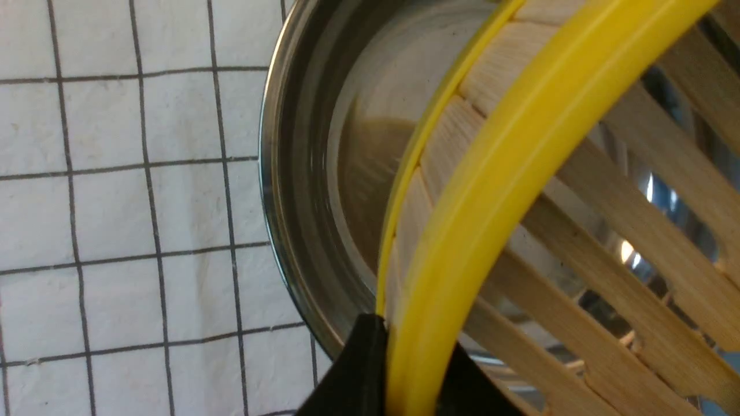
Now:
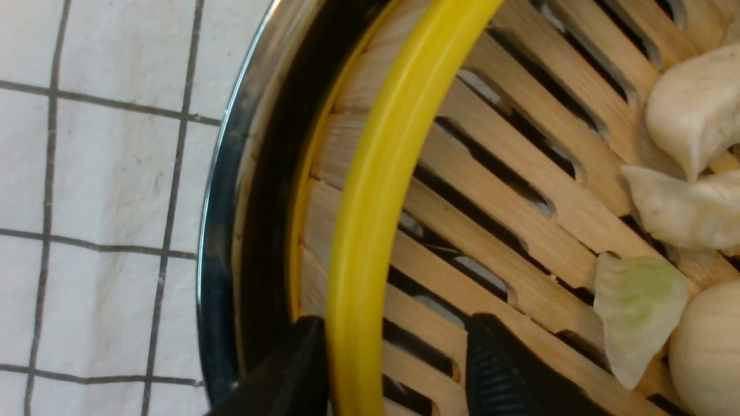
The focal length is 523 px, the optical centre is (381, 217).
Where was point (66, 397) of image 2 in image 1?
[192, 356]
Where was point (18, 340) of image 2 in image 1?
[154, 324]
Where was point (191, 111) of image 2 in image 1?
[227, 155]
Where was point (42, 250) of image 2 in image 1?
[158, 264]
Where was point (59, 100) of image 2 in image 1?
[150, 169]
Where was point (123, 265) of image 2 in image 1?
[209, 261]
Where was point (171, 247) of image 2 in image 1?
[235, 243]
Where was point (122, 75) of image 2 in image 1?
[183, 145]
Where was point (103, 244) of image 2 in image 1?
[195, 249]
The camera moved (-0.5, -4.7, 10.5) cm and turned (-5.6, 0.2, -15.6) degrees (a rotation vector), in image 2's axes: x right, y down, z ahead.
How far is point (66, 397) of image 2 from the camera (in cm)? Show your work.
In image 1: (192, 356)
Lens distortion: small
With the camera's turn undone = (192, 356) rotated by (5.6, -0.2, 15.6) degrees = (170, 248)
Disparity in y = 248 - 397 = -149 px
Pixels from centre = 248 - 217 = 31 px
Depth = (focal length * move down - pixels from centre * move ahead) / disparity = (523 * (-4.7) - 31 * 10.5) / (-149) = (-2458.1 - 325.5) / (-149) = -2783.6 / (-149) = 18.7 cm
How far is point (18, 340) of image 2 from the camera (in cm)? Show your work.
In image 1: (154, 324)
Lens distortion: small
With the camera's turn undone = (154, 324) rotated by (5.6, -0.2, 15.6) degrees = (141, 208)
Disparity in y = 208 - 340 = -132 px
Pixels from centre = 208 - 217 = -9 px
Depth = (focal length * move down - pixels from centre * move ahead) / disparity = (523 * (-4.7) - (-9) * 10.5) / (-132) = (-2458.1 - (-94.5)) / (-132) = -2363.6 / (-132) = 17.9 cm
